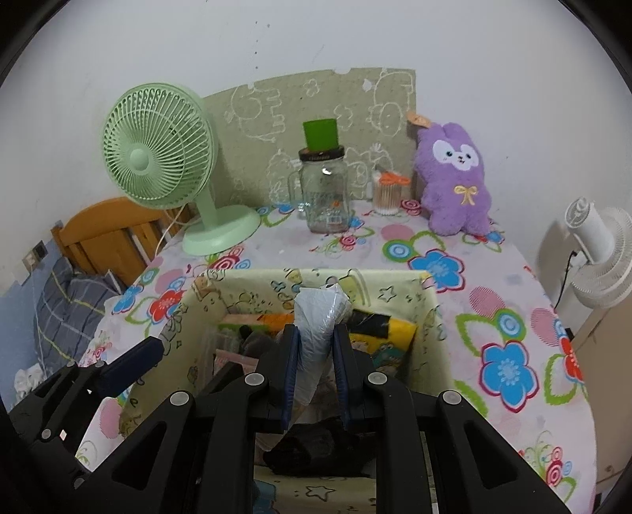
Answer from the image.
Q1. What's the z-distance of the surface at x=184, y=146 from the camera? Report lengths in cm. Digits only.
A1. 26.1

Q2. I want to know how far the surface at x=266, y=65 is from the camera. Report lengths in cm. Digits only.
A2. 33.9

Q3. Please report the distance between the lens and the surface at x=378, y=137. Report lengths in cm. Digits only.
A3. 41.6

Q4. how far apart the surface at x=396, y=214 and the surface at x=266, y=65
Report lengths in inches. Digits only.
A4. 15.5

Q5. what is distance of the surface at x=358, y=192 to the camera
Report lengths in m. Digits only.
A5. 0.495

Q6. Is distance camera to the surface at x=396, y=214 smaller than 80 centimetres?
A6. Yes

